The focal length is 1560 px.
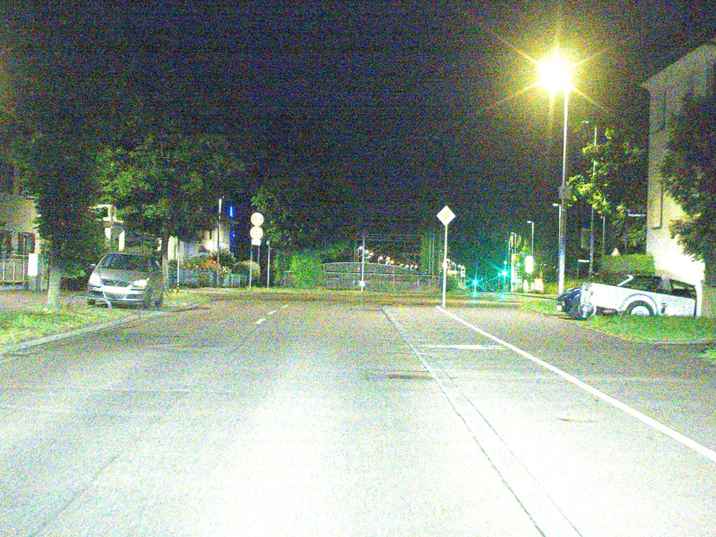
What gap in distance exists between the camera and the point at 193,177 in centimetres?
4777

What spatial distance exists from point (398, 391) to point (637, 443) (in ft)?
17.1

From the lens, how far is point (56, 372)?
18716 millimetres

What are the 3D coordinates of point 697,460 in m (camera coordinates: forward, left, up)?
(11.68, -2.54, -1.42)

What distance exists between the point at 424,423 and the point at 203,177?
33749mm

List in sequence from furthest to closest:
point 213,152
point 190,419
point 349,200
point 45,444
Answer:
point 349,200
point 213,152
point 190,419
point 45,444

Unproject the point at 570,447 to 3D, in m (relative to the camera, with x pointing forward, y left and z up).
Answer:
(12.40, -1.69, -1.41)

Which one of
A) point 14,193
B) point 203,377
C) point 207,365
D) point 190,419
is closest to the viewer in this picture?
point 190,419

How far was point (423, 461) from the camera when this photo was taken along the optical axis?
11708 millimetres

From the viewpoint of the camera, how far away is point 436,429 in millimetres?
13855

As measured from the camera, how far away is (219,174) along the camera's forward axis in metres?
48.8

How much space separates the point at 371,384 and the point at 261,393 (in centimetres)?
204

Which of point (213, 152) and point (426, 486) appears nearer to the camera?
point (426, 486)

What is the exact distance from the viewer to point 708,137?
3074 centimetres

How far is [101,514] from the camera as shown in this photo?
357 inches

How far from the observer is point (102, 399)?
15.7 meters

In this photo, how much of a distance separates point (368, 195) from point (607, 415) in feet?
206

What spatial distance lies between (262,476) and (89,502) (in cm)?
154

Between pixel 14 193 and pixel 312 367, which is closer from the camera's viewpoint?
pixel 312 367

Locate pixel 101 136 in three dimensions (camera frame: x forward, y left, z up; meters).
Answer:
(29.25, 4.82, 2.46)

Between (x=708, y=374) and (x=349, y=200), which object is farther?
(x=349, y=200)

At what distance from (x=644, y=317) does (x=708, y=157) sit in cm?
402

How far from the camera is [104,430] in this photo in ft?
42.9
